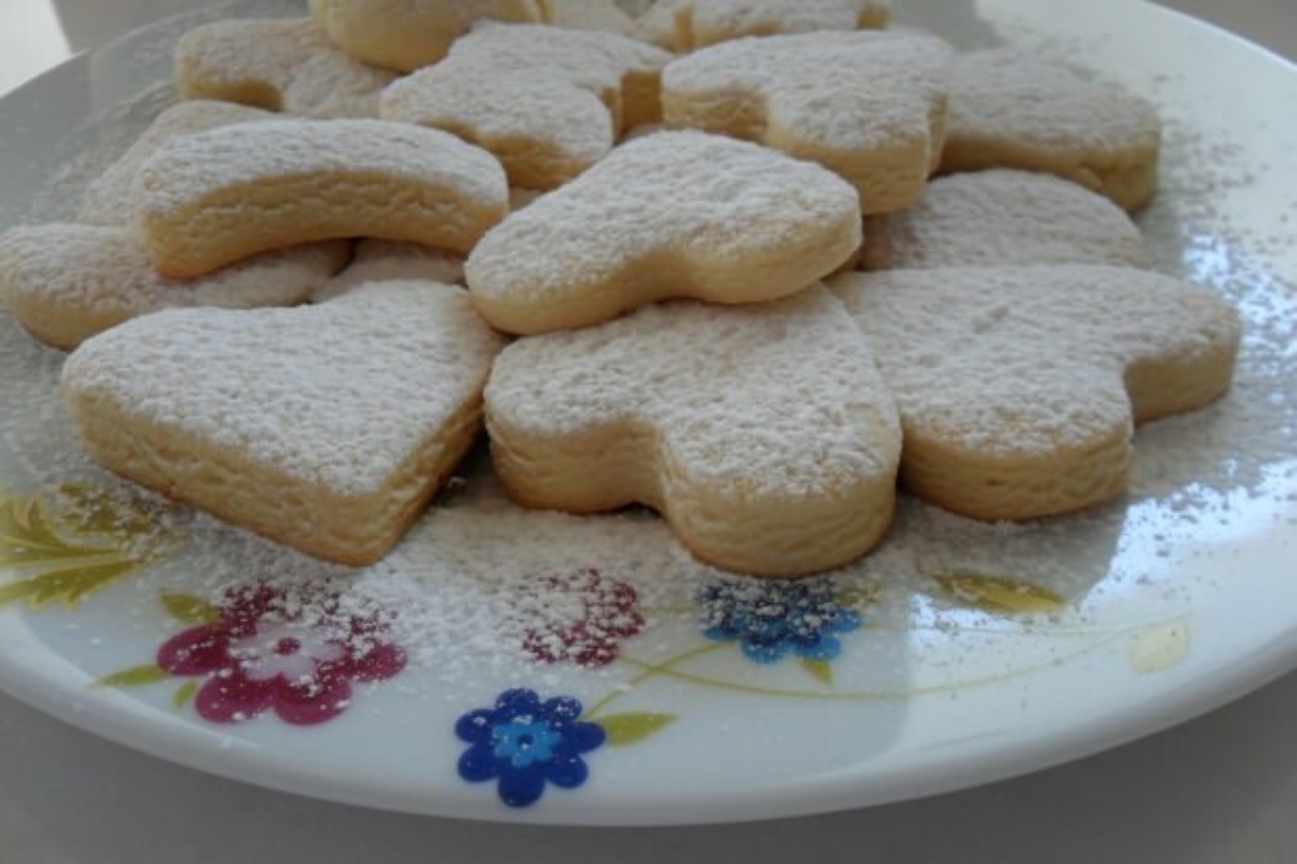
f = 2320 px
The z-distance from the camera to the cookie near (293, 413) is 12 inches.
